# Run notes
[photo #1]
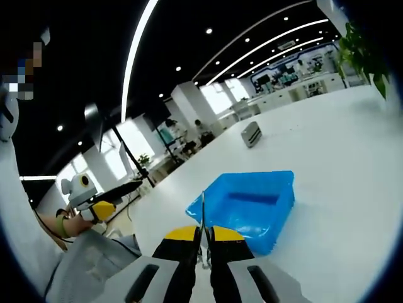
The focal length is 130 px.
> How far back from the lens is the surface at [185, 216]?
~320 mm
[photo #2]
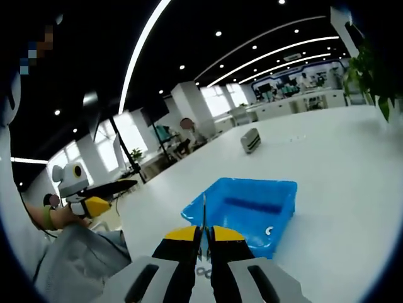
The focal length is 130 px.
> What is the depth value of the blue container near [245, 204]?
~240 mm
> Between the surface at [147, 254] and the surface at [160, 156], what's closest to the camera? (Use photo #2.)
The surface at [147, 254]
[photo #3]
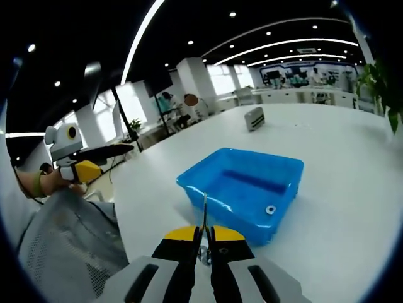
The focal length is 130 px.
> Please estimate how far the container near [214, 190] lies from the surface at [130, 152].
~560 mm
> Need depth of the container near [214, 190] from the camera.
~240 mm
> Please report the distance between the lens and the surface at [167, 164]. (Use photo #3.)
~421 mm
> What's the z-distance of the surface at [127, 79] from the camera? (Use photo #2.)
~1932 mm
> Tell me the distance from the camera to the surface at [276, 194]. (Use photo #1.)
~194 mm
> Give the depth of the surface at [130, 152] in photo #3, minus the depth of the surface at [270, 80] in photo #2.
-3473 mm
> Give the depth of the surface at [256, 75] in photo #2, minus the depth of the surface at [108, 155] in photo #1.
1090 mm
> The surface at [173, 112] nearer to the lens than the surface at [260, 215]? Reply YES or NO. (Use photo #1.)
NO
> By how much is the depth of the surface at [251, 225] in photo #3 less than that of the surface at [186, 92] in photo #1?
3604 mm
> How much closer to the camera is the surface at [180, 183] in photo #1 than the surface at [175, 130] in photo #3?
1728 mm
